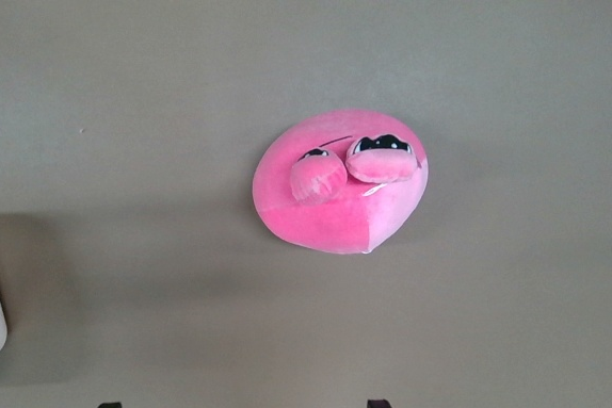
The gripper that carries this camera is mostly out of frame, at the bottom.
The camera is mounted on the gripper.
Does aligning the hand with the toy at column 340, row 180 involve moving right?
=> Yep
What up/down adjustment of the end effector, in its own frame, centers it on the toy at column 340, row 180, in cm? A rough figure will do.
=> up: 10
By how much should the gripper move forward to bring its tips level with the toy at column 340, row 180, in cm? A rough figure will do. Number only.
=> 18
